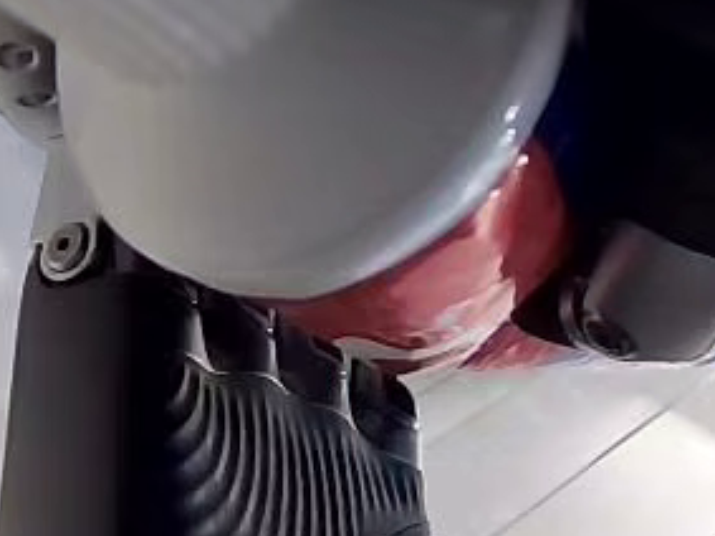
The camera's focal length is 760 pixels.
Input: At what distance from the camera does the surface at [461, 332] appear?
Output: 9.6 centimetres
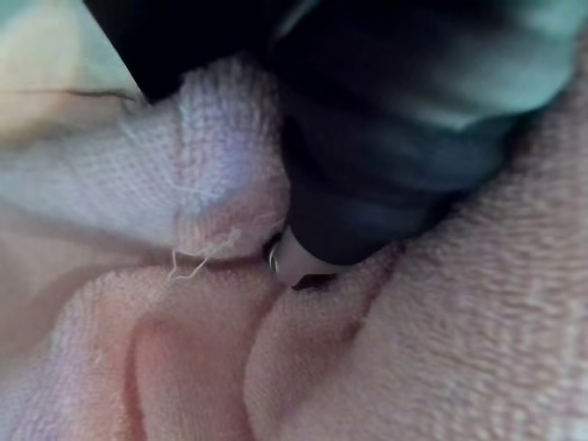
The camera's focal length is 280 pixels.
Input: At what distance from the camera does the surface at [509, 259] appear?
Output: 6.0 centimetres
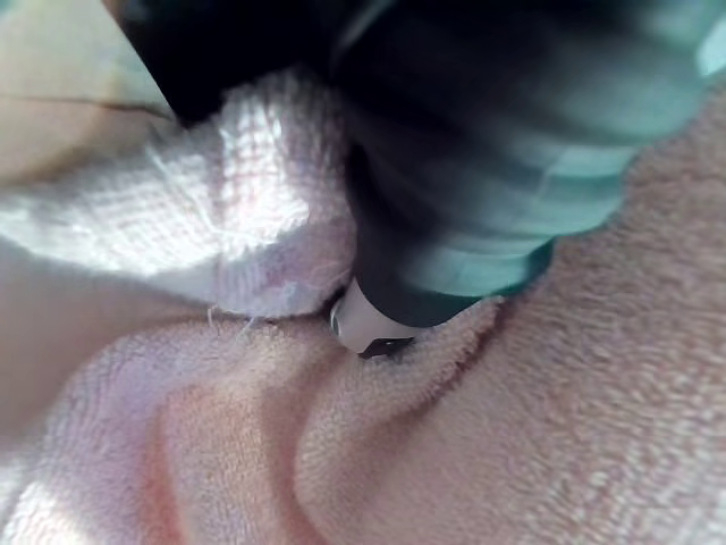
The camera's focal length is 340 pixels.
Input: At what distance from the camera does the surface at [123, 227] appear?
Output: 7.9 centimetres
